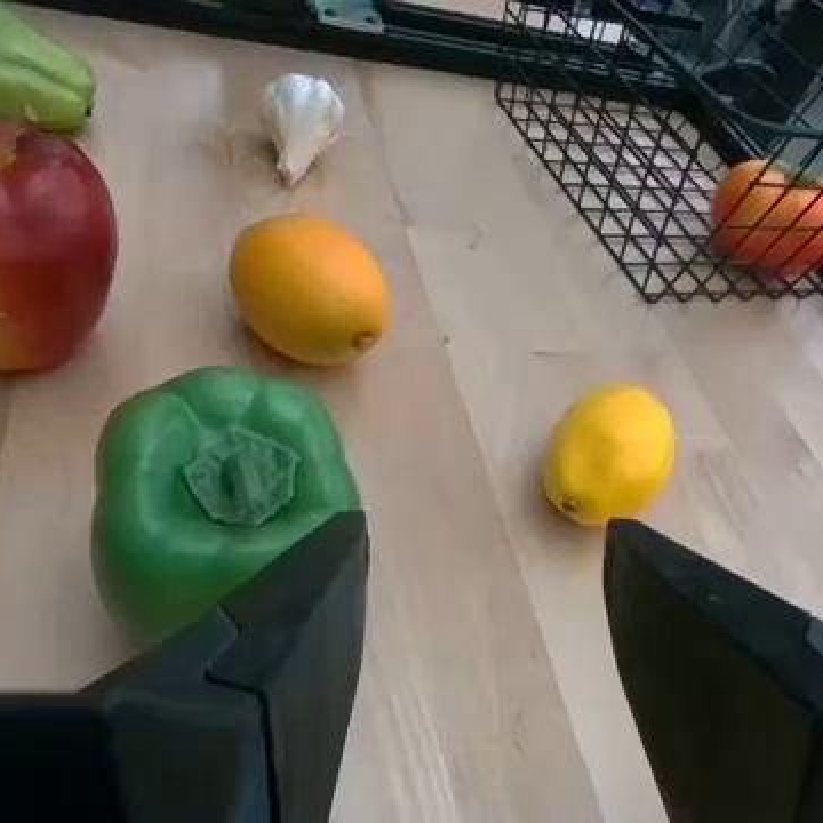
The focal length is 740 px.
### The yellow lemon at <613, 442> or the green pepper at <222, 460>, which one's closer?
The green pepper.

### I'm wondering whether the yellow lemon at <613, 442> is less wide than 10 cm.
Yep.

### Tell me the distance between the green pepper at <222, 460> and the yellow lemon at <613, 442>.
15.8 cm.

